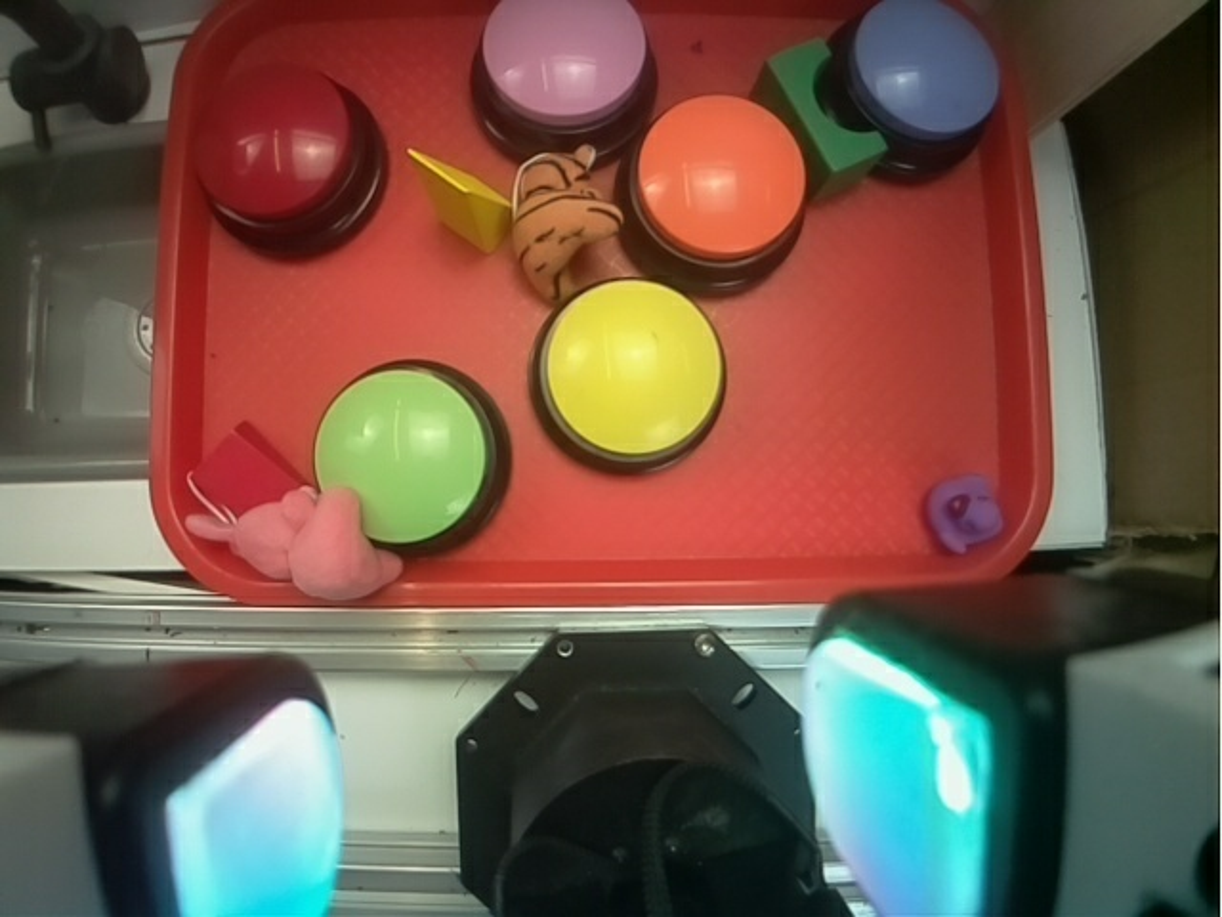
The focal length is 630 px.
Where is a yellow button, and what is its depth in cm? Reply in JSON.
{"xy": [631, 367], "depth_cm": 25.5}
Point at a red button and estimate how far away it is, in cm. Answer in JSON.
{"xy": [283, 144], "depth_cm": 25.5}
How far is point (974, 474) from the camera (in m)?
0.287
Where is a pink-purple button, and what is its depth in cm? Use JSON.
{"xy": [560, 60], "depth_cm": 25.7}
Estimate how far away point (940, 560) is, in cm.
28.3
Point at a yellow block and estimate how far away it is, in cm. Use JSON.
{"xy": [464, 197], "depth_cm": 23.6}
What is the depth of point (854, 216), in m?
0.291
